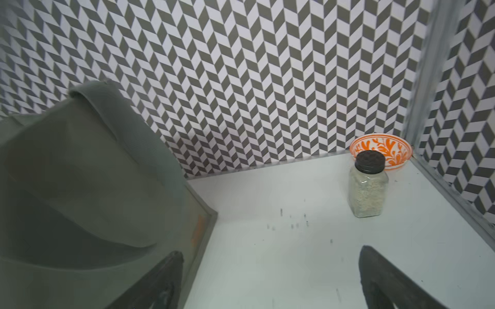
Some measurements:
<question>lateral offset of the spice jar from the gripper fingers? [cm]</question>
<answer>18.4 centimeters to the right</answer>
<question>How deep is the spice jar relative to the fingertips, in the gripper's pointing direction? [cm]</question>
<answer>approximately 17.6 centimeters</answer>
